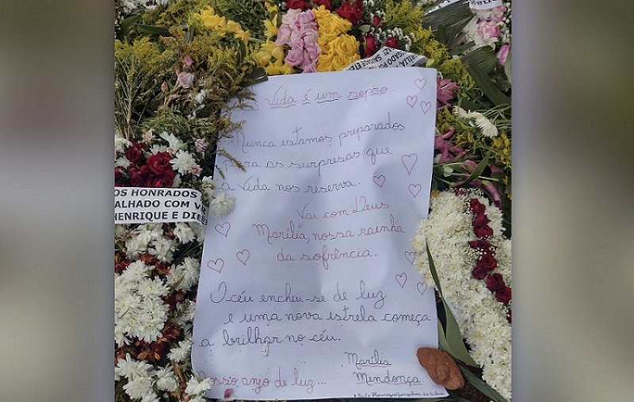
### How far from the camera would you say the green leaf at x=450, y=325 is? Measure in inches. Round it. Leave out the unit.
40

### Say the depth of the spot at x=315, y=153. Measure in inches. Round it. Leave out the unit.
42

### What depth does the camera see the spot at x=249, y=51 at? Measure in inches. Round it. Leave out the unit.
42

### Say whether the spot at x=252, y=338 is located less than 20 in from the camera that shot this. Yes or no?
No

### What's the as-the-crow-flies distance from the green leaf at x=450, y=325 to the spot at x=315, y=153? Measure in inches. Round it. Leave out the unit.
17

